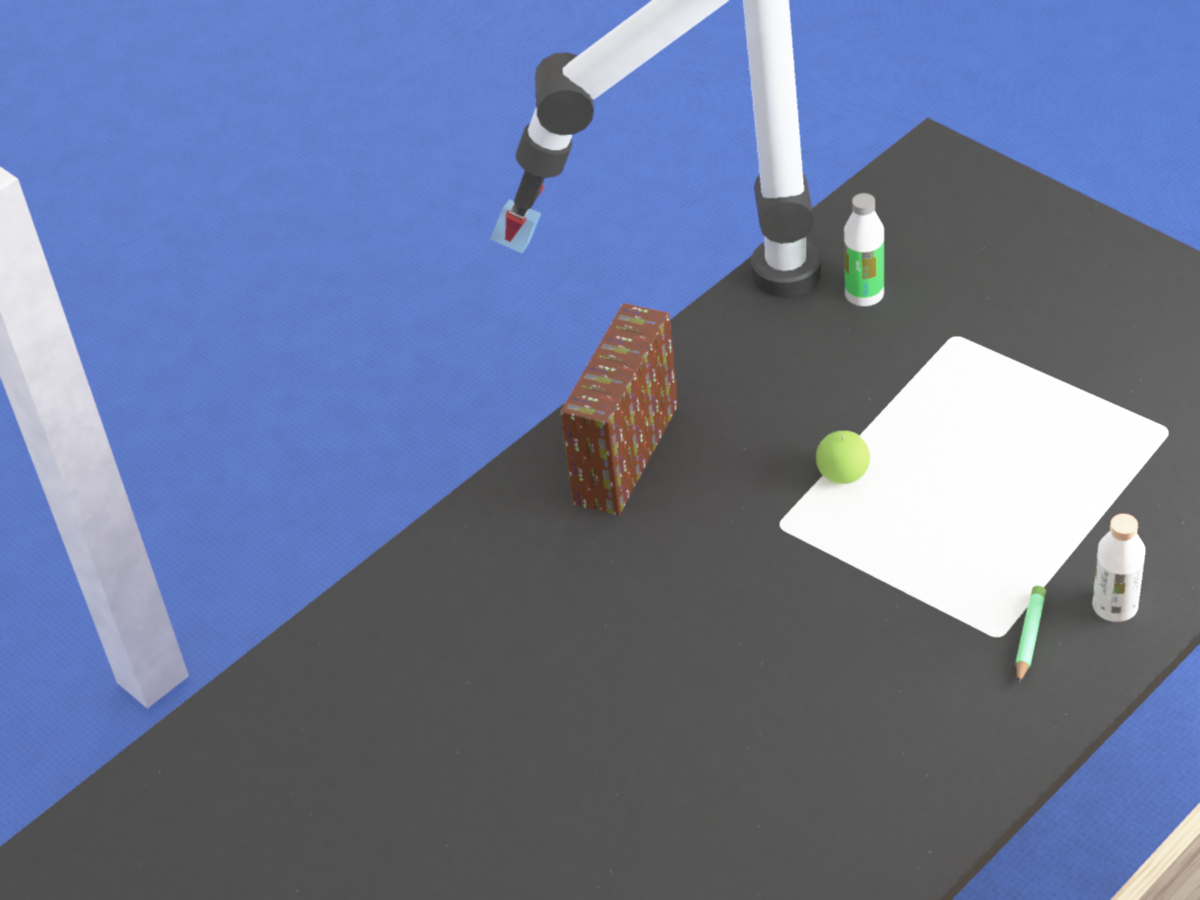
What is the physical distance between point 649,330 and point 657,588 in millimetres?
329

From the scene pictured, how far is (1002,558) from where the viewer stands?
2863mm

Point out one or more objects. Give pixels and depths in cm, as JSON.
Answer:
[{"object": "bottle", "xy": [1119, 570], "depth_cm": 271.5}, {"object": "box", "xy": [619, 408], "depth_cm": 287.2}]

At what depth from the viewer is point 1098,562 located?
2.737 meters

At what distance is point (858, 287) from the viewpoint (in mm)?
3171

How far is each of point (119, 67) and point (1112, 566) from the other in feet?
10.559

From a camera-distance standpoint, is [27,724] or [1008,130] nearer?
[27,724]

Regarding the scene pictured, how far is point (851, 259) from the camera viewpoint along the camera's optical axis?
10.309 ft

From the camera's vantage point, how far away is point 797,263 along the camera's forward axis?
10.505 ft

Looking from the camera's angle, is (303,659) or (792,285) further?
(792,285)

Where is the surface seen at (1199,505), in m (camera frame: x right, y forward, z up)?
(0.741, 2.896, -0.069)

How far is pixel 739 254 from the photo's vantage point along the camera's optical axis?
466.2 centimetres

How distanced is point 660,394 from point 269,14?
2.664m

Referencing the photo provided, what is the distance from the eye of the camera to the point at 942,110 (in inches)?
193.62

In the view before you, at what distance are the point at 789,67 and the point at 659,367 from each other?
0.414 m

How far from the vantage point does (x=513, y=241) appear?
314.2cm

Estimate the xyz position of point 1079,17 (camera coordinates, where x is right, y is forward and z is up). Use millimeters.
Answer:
(1044, 5097, 941)

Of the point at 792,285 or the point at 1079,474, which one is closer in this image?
the point at 1079,474
